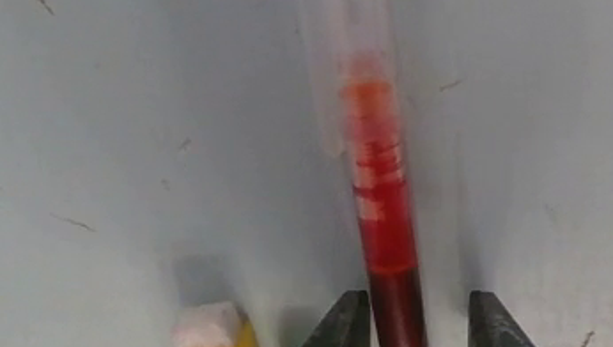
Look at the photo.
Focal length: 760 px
Need to know if the surface at (390, 316) is further from the camera than the surface at (498, 326).
=> Yes.
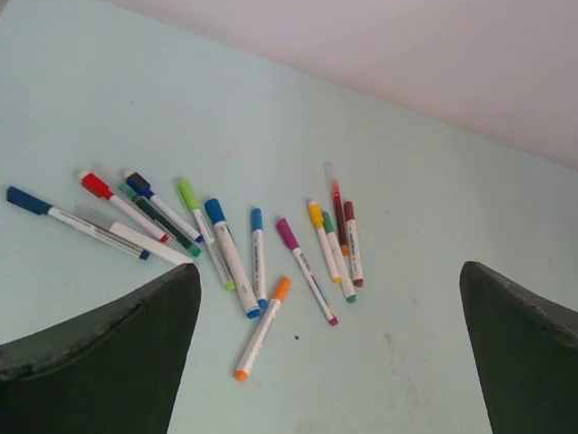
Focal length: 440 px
Need to know if the surface at (444, 397) is further from the camera than the surface at (21, 313).
=> Yes.
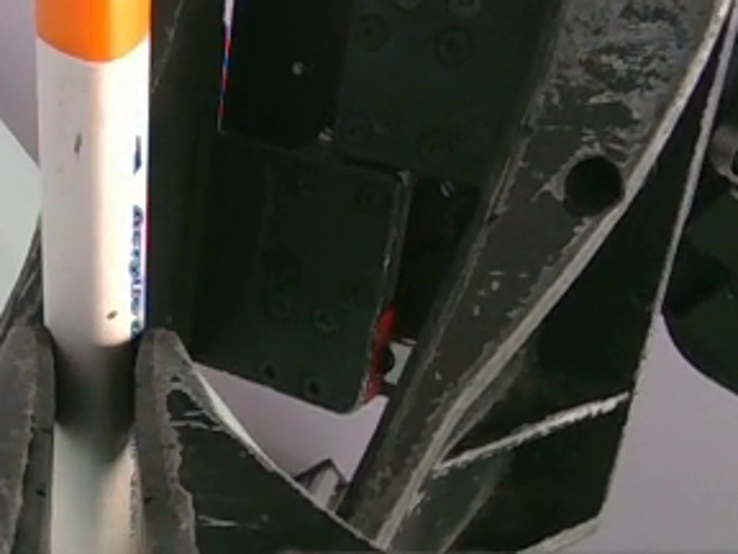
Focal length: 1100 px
Need to know if the surface at (383, 283) is further from the camera than the surface at (531, 155).
=> Yes.
